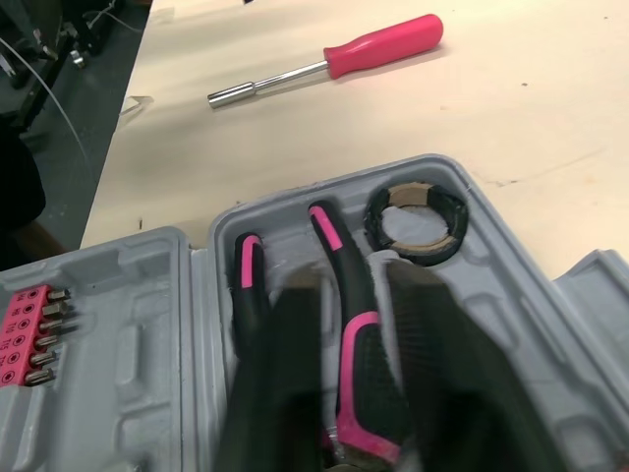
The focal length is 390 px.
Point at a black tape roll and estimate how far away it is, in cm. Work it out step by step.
Position in the image: (416, 194)
Edge pixels: (369, 204), (463, 237)
Span in pixels = sqrt((463 - 369)**2 + (237 - 204)**2) = 100 px
Physical span ~ 4.3 cm
Distance from the camera = focal length * physical span / span in pixels = 390 * 4.3 / 100 = 16.8 cm
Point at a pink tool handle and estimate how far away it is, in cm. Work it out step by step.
Position in the image: (409, 38)
Edge pixels: (328, 64), (442, 27)
Span in pixels = sqrt((442 - 328)**2 + (64 - 27)**2) = 120 px
Physical span ~ 8.5 cm
Distance from the camera = focal length * physical span / span in pixels = 390 * 8.5 / 120 = 27.6 cm
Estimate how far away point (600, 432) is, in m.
0.113
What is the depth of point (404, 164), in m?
0.183
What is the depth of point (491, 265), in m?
0.153
